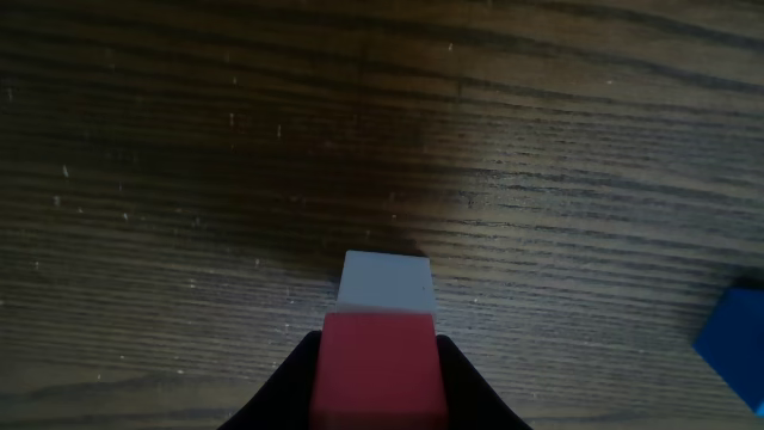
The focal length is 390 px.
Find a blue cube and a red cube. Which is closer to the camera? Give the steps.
Blue cube: pixel (728, 345), depth ≈ 11.9 cm
Red cube: pixel (377, 386), depth ≈ 7.4 cm
Compare the depths: 7.4 < 11.9
Closer: red cube
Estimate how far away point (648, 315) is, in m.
0.128
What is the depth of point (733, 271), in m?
0.120
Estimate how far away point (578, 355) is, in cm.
13.6
